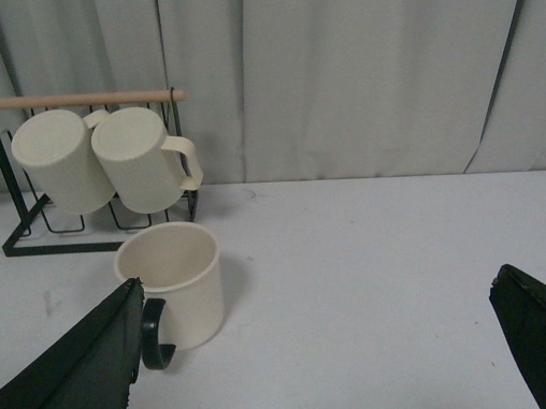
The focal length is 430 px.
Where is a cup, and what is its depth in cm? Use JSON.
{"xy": [173, 257], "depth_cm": 43.6}
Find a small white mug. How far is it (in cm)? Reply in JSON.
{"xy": [52, 144], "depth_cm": 42.6}
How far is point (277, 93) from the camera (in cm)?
55.5
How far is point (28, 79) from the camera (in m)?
0.546
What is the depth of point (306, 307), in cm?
43.6
